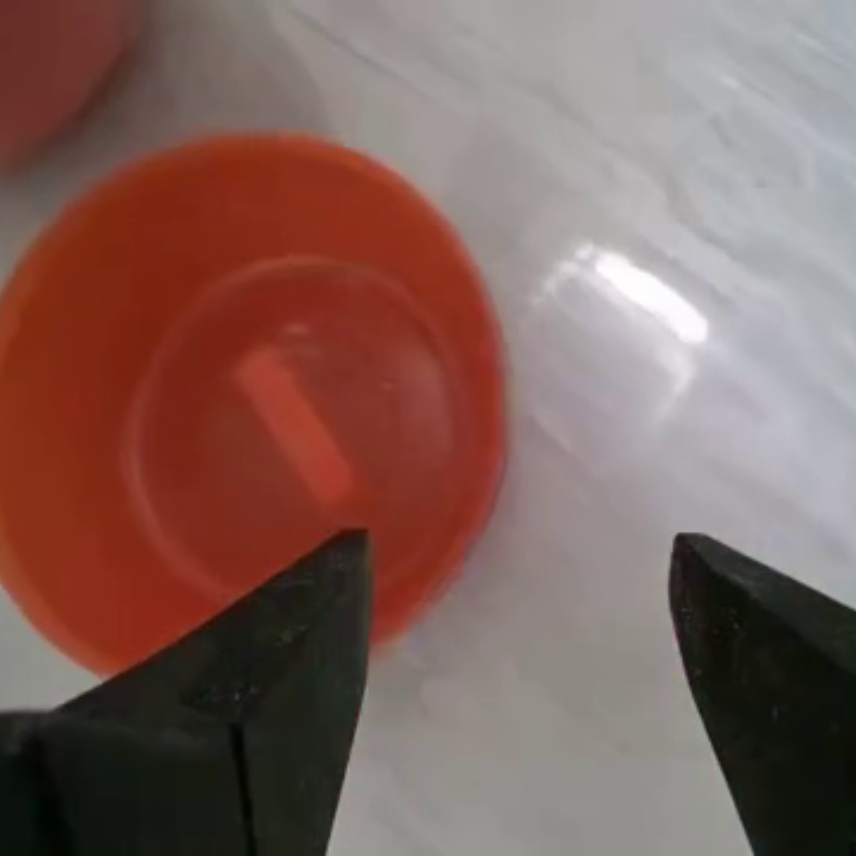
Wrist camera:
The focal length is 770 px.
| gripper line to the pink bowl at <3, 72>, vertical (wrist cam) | Up 2.8 in. |
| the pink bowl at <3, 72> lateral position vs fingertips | Left 4.4 in. |
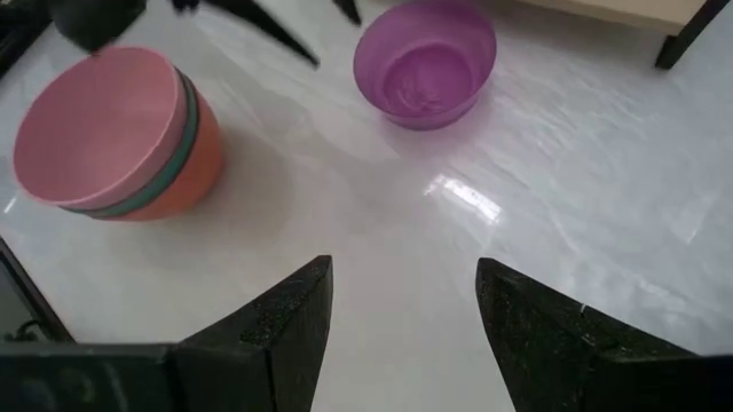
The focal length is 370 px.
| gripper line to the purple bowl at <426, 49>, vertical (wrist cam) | Up 2.9 in. |
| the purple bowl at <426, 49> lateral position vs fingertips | Right 1.6 in. |
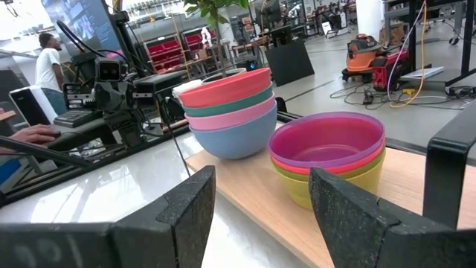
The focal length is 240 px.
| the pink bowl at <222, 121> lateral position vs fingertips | Left 1.5 in. |
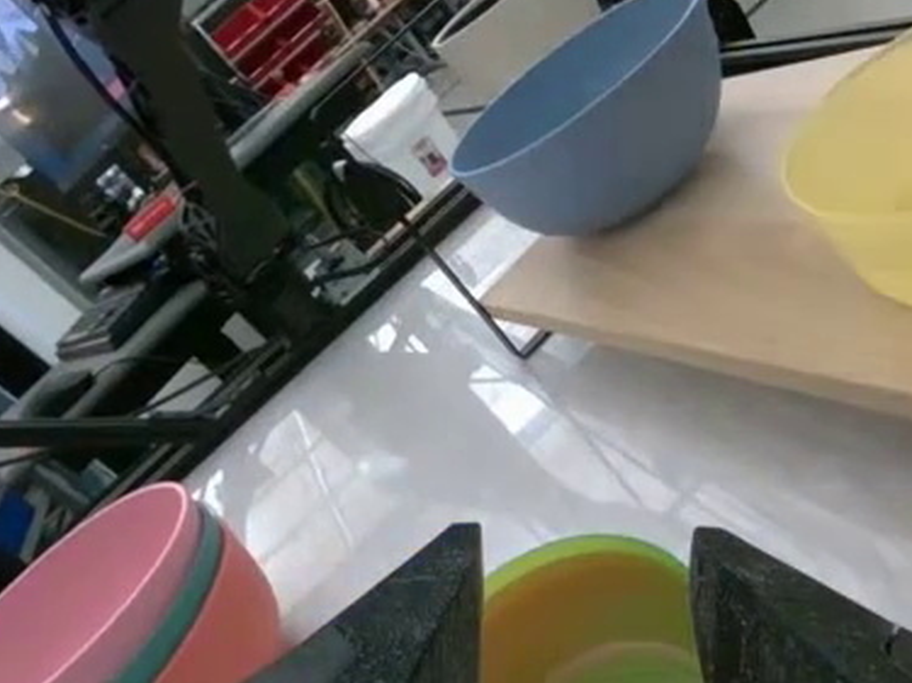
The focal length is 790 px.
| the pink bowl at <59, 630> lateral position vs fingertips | Left 9.7 in. |
